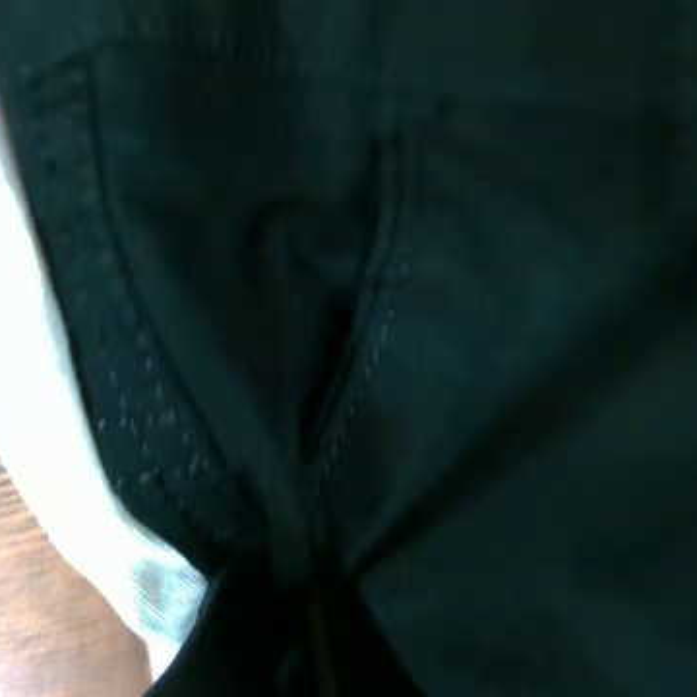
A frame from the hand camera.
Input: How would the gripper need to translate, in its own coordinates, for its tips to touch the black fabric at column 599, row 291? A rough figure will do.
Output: Right: 7 cm, then up: 2 cm, then forward: 6 cm.
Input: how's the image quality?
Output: blurry and dark, with the left edge overexposed
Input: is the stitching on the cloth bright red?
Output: no, the visible stitches are pale, whitish or grey.
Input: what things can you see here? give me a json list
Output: ["dark fabric with stitching", "white fabric", "brown wood-look surface"]
